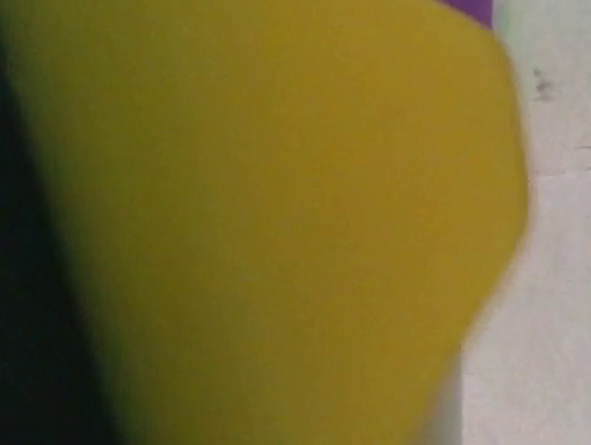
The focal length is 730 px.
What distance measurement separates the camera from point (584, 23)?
0.517 feet

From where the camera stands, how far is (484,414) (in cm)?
20.8

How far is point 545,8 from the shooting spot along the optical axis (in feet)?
0.553

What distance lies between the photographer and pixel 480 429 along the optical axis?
211mm

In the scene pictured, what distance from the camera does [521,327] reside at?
189 mm

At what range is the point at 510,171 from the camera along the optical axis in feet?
0.159

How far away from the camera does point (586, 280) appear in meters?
0.164

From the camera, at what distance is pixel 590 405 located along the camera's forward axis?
0.547 feet
